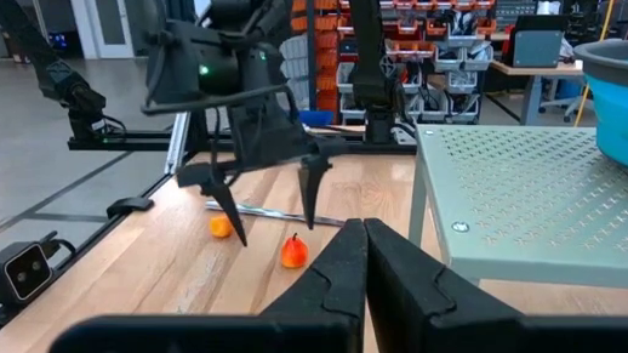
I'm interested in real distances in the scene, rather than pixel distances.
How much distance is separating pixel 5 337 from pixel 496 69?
242.7 cm

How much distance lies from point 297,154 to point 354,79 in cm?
31.3

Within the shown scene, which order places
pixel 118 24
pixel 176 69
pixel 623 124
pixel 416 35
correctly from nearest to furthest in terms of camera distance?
1. pixel 623 124
2. pixel 176 69
3. pixel 416 35
4. pixel 118 24

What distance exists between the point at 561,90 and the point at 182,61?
3976 mm

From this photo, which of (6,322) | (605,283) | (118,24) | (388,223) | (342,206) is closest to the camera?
(605,283)

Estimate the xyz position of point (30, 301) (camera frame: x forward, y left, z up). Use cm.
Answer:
(39.8, 28.2, -12.4)

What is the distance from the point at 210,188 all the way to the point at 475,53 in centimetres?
212.0

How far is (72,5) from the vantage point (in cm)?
464.8

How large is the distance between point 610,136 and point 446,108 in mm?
2134

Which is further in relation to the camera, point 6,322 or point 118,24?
point 118,24

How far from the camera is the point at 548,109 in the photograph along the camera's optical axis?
11.708 feet

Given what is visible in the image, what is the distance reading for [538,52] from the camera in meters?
2.065

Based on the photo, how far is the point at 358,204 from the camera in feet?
1.864

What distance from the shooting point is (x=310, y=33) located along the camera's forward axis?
2577mm

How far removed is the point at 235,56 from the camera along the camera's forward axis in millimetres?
382

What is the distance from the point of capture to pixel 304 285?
2.68 inches

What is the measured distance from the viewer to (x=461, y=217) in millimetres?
225

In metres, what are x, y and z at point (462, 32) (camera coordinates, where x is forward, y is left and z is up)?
(2.115, -0.816, 0.792)

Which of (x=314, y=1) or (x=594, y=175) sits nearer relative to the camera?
(x=594, y=175)

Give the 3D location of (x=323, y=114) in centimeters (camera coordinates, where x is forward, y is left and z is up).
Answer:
(260.9, -6.3, 41.1)

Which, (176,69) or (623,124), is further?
(176,69)

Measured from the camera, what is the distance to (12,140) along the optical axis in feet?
11.519

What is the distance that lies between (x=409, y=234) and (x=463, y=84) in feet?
6.484
